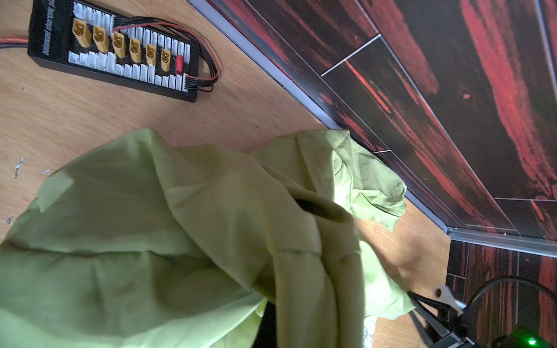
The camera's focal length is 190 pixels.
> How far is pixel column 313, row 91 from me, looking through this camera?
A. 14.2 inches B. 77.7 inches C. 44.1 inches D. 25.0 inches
A. 14.2 inches
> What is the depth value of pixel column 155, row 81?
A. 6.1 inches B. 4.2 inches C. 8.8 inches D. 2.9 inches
C. 8.8 inches
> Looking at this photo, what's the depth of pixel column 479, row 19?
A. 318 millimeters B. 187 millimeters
B. 187 millimeters
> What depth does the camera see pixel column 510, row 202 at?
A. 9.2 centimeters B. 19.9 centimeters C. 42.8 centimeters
C. 42.8 centimeters
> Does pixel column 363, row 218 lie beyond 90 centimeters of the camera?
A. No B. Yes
A. No
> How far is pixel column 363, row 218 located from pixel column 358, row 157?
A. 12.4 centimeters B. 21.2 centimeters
A. 12.4 centimeters
